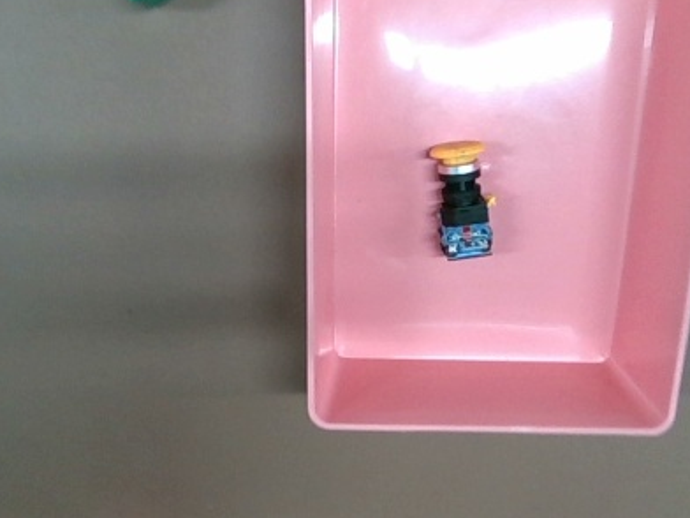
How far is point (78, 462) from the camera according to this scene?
0.570 metres

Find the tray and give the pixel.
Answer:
(333, 152)

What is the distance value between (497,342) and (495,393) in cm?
5.7

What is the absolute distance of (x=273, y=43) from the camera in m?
0.483

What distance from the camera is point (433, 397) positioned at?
479 millimetres

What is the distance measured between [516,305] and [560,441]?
12.4 cm

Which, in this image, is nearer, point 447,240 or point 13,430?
point 447,240

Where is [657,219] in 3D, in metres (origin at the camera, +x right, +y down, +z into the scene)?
(0.212, -0.027, 0.455)

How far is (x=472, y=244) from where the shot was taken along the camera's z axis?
1.578ft

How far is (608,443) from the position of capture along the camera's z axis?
0.543 metres

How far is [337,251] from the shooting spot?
20.36 inches

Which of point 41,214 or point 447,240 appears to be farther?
point 41,214

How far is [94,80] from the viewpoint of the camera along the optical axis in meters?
0.495

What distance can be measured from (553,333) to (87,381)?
0.374 meters

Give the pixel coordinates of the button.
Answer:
(460, 199)

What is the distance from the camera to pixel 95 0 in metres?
0.483

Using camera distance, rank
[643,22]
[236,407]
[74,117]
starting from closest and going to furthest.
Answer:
[643,22] → [74,117] → [236,407]

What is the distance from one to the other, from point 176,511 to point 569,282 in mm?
378

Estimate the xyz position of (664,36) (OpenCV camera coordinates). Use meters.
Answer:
(0.212, -0.147, 0.450)
